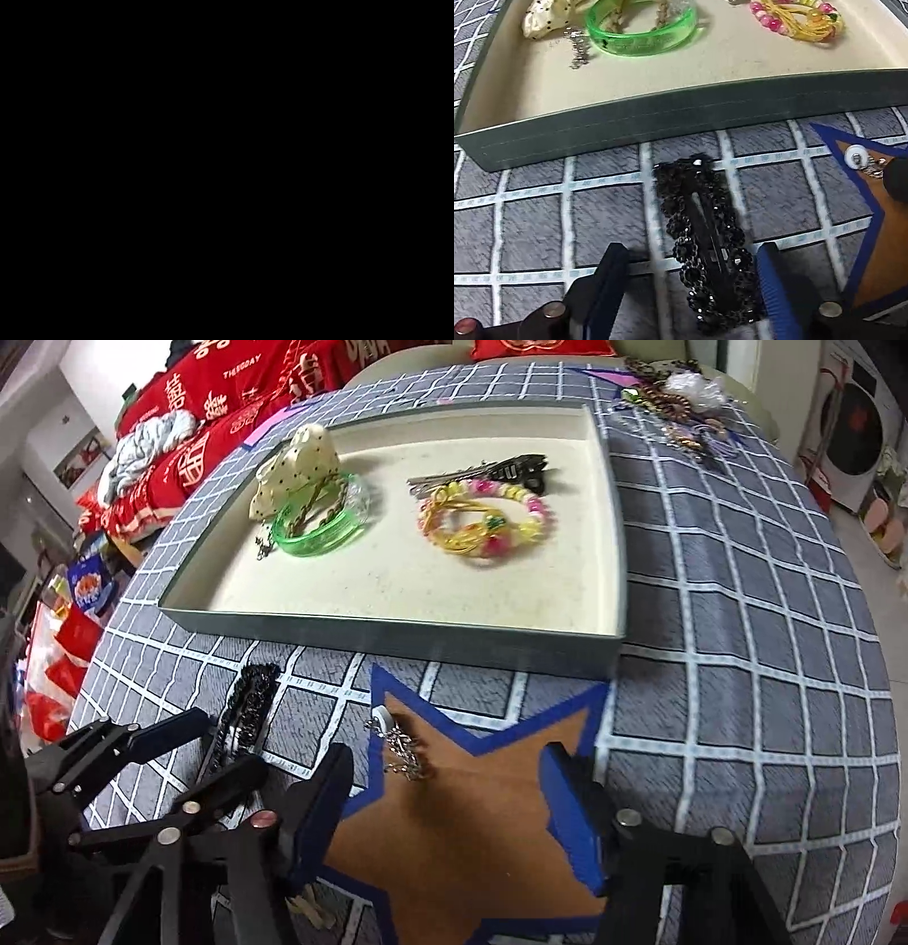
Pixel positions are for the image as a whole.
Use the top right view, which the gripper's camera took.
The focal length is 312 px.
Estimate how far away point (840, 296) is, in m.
0.115
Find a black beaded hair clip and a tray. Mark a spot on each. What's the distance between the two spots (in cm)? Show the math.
Black beaded hair clip: at (706, 244), depth ≈ 12.6 cm
Tray: at (689, 123), depth ≈ 14.7 cm
Difference across the image ≈ 5.3 cm
Depth difference = 14.7 − 12.6 = 2.1 cm
Total distance = √(difference across the image² + depth difference²) = √(5.3² + 2.1²) = 5.7 cm
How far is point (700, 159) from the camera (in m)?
0.147
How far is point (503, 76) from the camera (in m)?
0.171
